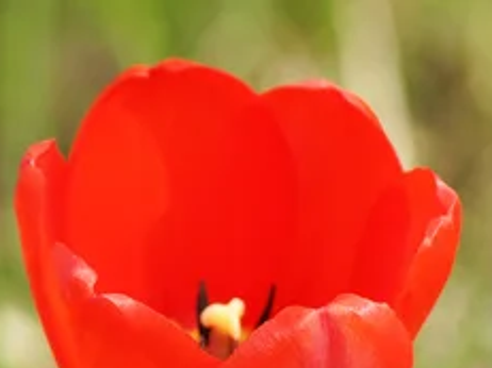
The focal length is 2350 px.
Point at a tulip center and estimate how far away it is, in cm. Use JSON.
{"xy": [226, 322], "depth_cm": 36.9}
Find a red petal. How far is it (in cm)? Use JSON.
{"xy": [45, 277], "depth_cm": 33.5}
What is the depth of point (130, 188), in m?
0.372
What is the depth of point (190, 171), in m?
0.374
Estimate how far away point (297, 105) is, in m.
0.363
